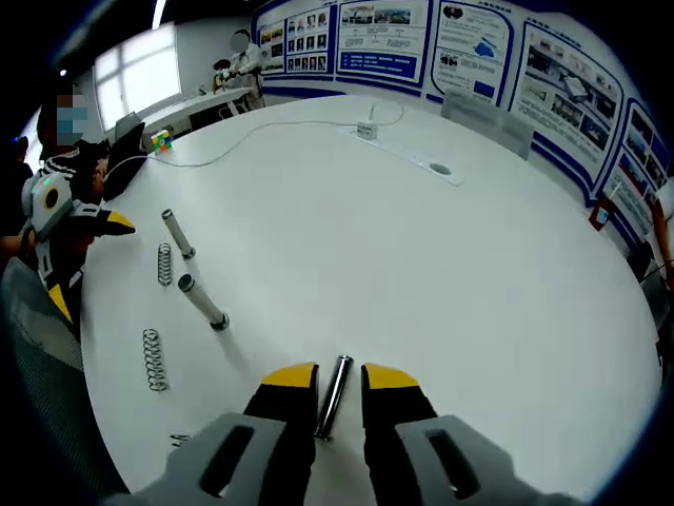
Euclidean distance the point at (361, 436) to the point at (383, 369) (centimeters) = 6.1
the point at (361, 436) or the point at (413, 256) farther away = point at (413, 256)
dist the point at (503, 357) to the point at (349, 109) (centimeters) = 75.0
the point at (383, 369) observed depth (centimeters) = 9.6
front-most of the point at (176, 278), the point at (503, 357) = point at (503, 357)
